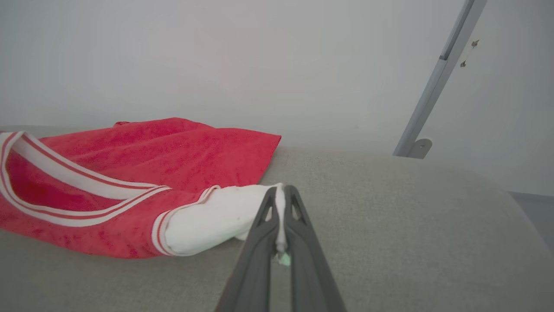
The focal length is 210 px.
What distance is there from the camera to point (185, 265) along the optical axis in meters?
0.225

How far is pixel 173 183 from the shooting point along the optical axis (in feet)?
0.974

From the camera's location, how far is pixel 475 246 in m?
0.243

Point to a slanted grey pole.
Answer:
(436,82)

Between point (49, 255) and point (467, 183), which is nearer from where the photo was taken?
point (49, 255)

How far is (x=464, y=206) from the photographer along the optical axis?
285 millimetres

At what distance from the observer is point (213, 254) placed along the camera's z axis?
23.3 cm

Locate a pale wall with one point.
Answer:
(216, 56)

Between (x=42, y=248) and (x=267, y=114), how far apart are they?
0.410 metres

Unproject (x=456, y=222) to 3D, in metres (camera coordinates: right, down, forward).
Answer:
(0.232, 0.086, 0.267)

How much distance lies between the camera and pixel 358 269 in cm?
22.0

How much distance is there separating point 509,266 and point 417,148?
333 millimetres

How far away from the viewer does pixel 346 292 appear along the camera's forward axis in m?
0.204

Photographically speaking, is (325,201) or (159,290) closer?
(159,290)

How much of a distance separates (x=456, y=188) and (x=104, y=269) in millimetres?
465

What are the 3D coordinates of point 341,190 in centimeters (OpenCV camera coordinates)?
(9.2, 5.0, 29.7)

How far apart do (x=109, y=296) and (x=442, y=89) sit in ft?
1.973

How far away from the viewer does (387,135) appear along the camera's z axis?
488 millimetres

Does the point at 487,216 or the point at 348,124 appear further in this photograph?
the point at 348,124
